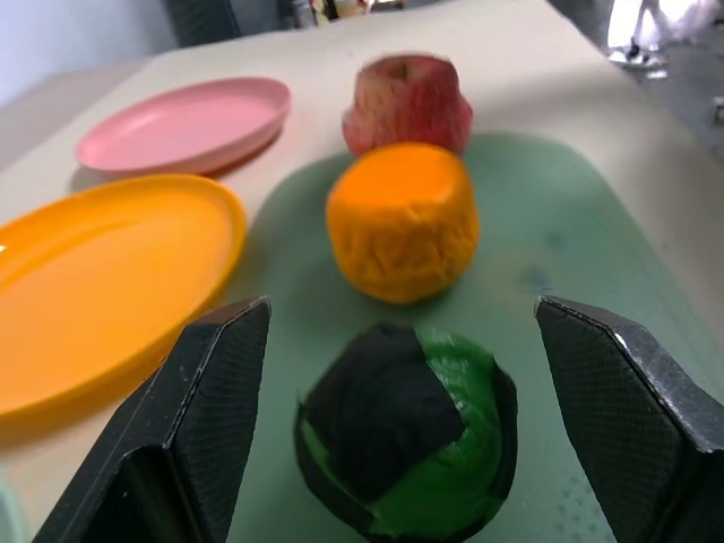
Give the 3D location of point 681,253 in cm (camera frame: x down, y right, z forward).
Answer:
(-0.9, 15.3, 21.1)

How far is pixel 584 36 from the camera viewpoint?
0.466m

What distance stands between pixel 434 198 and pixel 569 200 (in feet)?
0.381

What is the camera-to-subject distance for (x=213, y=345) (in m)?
0.072

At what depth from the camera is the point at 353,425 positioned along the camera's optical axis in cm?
10.8

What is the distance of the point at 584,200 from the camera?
0.250 metres

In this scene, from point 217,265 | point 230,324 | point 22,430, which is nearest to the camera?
point 230,324

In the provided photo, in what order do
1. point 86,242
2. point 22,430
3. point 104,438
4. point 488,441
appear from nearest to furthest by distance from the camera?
1. point 104,438
2. point 488,441
3. point 22,430
4. point 86,242

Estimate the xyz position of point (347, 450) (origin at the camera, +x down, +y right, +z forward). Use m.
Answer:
(0.043, -0.003, 0.107)

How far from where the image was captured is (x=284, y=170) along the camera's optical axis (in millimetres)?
339

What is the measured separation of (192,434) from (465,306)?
0.162m

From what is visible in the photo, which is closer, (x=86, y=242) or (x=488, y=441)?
(x=488, y=441)

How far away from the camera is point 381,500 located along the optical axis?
10.5 cm

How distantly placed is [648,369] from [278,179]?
294 mm

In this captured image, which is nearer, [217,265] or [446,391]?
[446,391]

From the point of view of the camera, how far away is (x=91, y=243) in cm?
29.8

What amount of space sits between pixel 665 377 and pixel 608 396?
0.010 metres

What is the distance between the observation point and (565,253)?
0.222 metres

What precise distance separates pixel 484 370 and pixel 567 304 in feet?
0.102

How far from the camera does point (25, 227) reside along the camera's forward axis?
0.299 meters

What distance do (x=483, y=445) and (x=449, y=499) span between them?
15mm

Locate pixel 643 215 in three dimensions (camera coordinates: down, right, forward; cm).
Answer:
(-3.1, 14.9, 23.5)

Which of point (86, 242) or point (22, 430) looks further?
point (86, 242)
